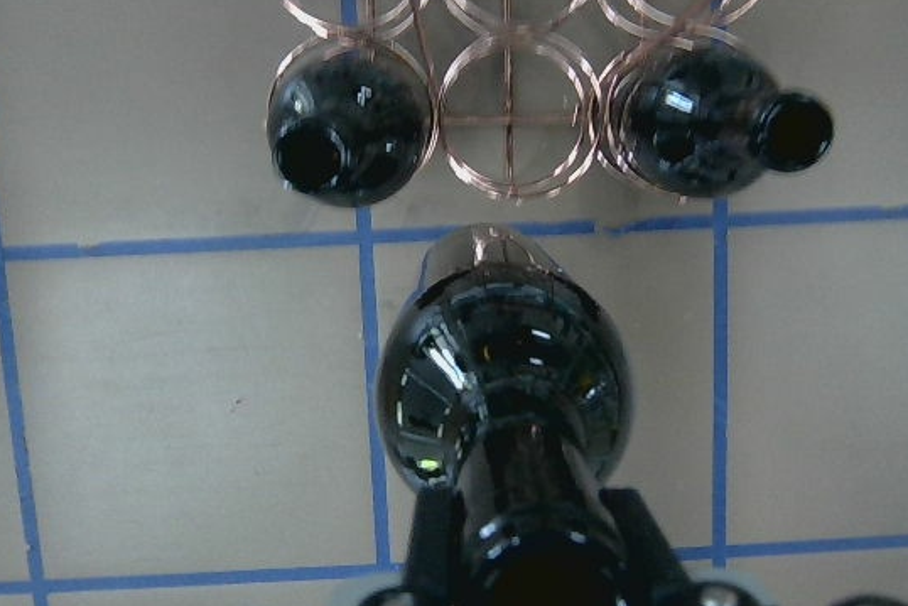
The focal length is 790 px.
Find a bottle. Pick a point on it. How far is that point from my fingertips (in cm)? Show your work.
Where the fingertips would meet: at (528, 531), depth ≈ 16.0 cm
Bottle: at (701, 120), depth ≈ 33.6 cm
Ahead = object depth - fingertip depth = 33.6 - 16.0 = 17.6 cm
Right of the fingertips ≈ 8.7 cm
Down from the fingertips ≈ -11.2 cm
Distance = √(ahead² + right² + down²) = √(17.6² + 8.7² + (-11.2)²) = 22.6 cm
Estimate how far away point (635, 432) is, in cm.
54.7
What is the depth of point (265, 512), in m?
0.550
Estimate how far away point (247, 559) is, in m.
0.554
